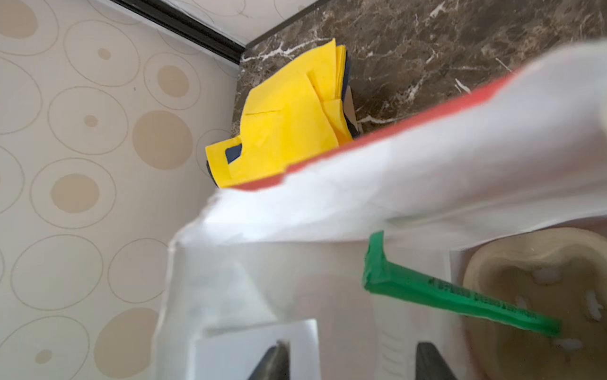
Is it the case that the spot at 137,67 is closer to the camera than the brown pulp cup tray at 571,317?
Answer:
No
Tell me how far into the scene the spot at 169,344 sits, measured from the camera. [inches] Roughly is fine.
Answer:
It's about 4 inches away.
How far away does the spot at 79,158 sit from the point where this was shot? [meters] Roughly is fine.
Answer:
About 0.57 meters.
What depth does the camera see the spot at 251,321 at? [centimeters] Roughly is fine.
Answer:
It's roughly 12 centimeters from the lens.
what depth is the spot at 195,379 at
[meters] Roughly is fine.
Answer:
Roughly 0.11 meters from the viewpoint.
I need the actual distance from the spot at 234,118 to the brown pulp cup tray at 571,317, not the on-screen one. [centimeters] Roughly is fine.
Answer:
It comes to 61 centimeters.
